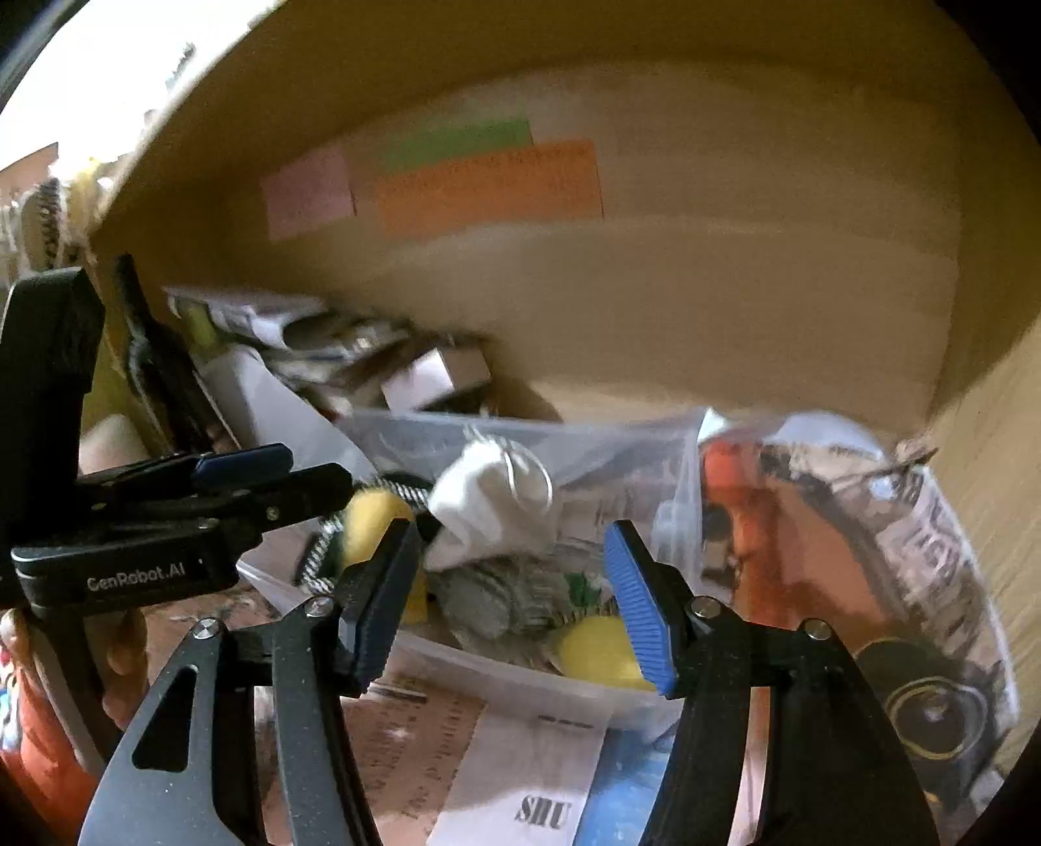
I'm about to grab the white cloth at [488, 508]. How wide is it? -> 3.0 inches
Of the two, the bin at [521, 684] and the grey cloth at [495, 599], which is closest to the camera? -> the bin
